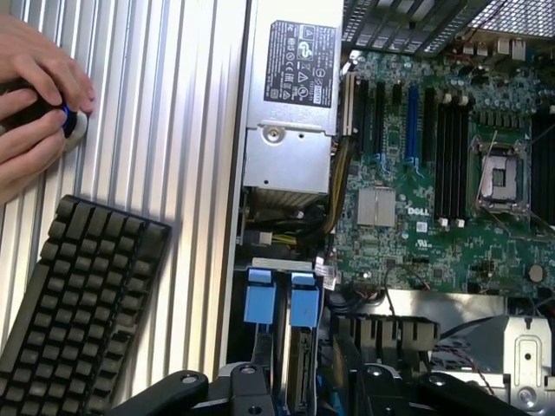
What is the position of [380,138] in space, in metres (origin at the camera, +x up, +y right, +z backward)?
(0.087, 0.121, -0.399)

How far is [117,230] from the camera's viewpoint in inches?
14.29

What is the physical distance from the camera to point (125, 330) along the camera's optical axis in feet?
1.203

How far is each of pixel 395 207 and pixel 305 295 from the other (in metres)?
0.202

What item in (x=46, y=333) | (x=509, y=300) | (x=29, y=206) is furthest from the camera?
(x=509, y=300)

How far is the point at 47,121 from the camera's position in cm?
34.5

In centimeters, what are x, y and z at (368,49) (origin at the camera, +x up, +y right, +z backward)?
(19.7, 11.2, -41.2)

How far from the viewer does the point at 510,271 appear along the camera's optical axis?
0.405 metres

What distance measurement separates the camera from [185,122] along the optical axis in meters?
0.415

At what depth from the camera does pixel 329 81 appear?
0.252 meters

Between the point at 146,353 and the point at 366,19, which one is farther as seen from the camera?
the point at 146,353

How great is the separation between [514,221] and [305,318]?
319mm

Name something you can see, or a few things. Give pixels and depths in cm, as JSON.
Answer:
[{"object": "mouse", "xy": [71, 122], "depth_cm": 37.8}, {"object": "disk", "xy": [303, 312], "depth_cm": 24.8}, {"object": "keyboard", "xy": [78, 303], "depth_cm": 35.7}]

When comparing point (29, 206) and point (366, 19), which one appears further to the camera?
point (29, 206)

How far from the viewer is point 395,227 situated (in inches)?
15.65

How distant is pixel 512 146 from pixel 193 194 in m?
0.391

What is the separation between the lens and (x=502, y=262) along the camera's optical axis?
0.405m

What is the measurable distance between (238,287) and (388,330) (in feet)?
0.512
